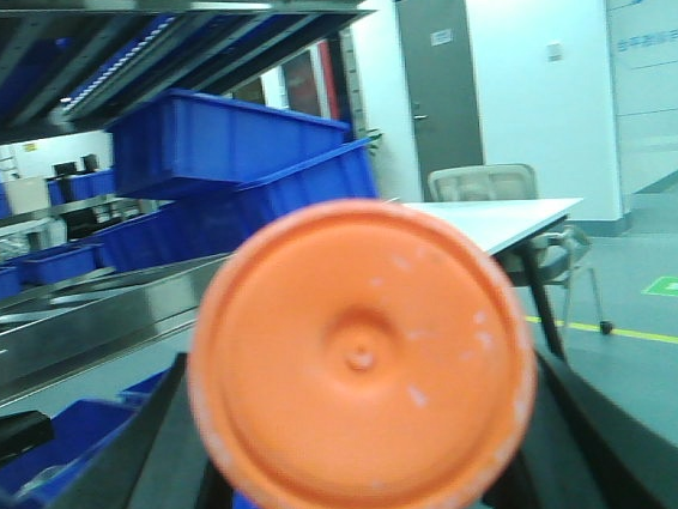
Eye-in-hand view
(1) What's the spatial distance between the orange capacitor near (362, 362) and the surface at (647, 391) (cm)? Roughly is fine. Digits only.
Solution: 273
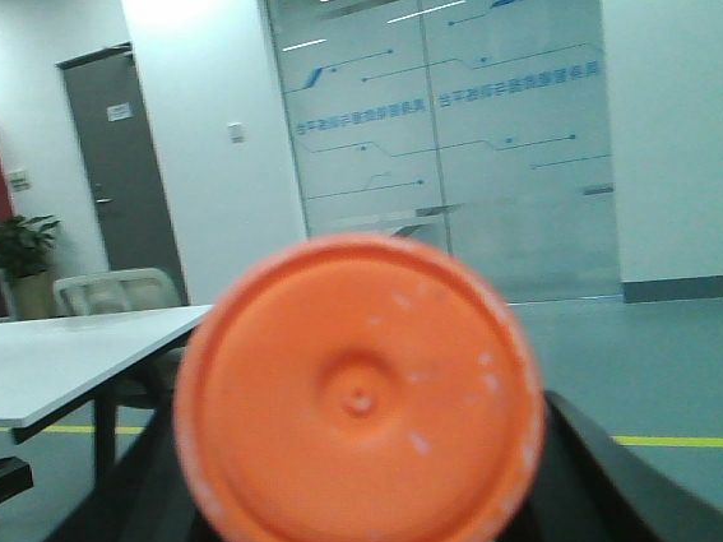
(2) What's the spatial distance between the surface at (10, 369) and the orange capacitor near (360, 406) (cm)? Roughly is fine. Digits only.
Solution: 160
